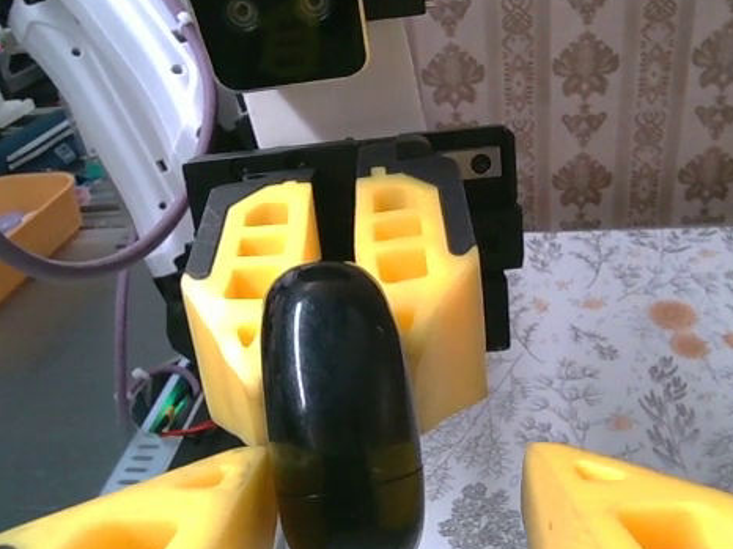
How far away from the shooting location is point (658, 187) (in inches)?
27.39

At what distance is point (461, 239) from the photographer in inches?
5.10

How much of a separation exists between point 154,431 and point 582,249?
17.32 inches

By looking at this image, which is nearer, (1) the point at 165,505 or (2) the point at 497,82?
(1) the point at 165,505

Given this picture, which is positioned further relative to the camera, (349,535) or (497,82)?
(497,82)

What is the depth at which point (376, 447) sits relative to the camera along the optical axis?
3.25 inches

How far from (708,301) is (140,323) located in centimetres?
54.7

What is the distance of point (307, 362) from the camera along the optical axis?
8.5 cm

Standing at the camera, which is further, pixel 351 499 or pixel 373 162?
pixel 373 162

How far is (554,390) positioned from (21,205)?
73.9 cm

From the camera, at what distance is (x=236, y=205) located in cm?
15.2

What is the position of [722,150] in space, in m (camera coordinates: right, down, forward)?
(0.397, -0.138, 0.658)

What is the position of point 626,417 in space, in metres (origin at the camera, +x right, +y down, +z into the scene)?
(0.190, 0.104, 0.445)

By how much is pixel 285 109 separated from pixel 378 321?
0.357 ft

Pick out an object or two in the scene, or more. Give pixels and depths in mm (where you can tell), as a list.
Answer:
- orange bowl (30,271)
- case (340,445): 82 mm

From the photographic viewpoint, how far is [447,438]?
459 mm

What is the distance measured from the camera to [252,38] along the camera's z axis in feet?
0.493

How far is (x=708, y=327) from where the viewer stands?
505mm
